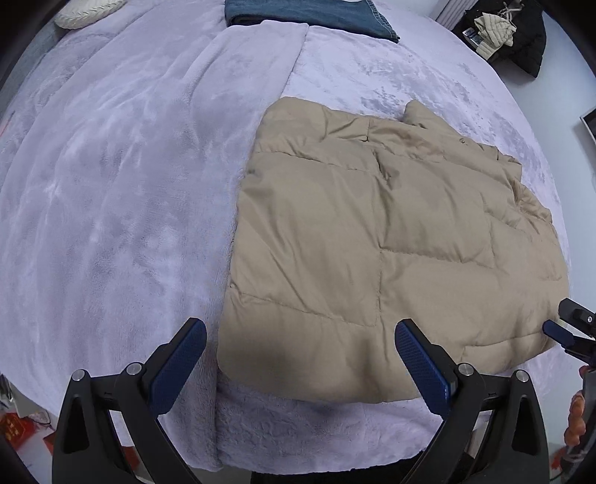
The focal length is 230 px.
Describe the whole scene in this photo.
A puffy tan garment or cover lies on a bed spread with a soft, pale purple blanket, with a folded dark blue cloth near the top edge. Black gripper jaws with blue pads reach in from the bottom, and part of another gripper and a person's fingers show at the right edge. A dark bundle with some striped fabric sits in the top right corner.

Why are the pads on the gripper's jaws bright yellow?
They aren't yellow; they're dark blue.

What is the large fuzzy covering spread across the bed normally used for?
Keeping warm in bed

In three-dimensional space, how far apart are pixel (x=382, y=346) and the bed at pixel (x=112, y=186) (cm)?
31.8 cm.

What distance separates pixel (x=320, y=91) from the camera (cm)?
27.9 cm.

